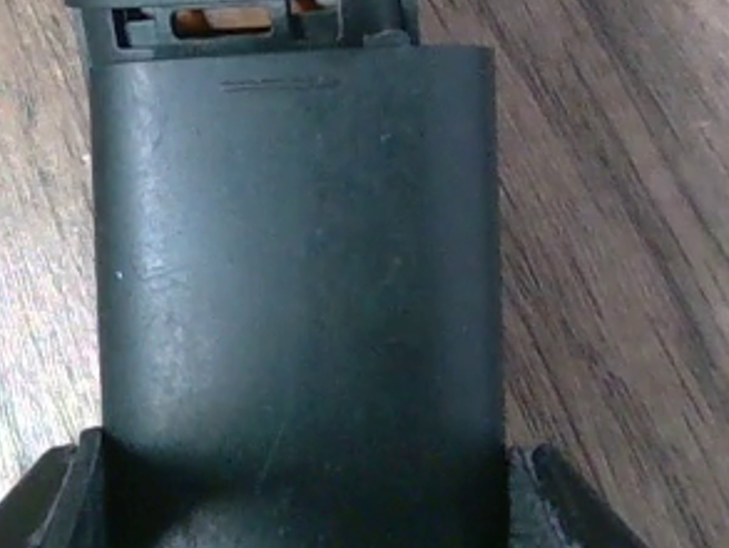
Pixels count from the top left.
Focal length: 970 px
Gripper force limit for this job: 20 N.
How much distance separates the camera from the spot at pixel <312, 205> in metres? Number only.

0.088

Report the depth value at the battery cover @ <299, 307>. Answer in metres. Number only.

0.089

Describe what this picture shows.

A dark, smooth plastic casing lies on a brown wood-grain surface, with the dark fingers of a gripper at the bottom corners.

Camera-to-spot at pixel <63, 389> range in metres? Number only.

0.142

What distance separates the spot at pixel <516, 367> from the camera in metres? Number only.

0.132

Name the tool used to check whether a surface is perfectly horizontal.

A spirit level

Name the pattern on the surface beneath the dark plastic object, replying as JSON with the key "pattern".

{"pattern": "wood grain"}

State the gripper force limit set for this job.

The gripper force limit is 20 N.

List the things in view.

A dark plastic casing with openings at its top end, a wood-grain surface, and two dark gripper fingers are in view.

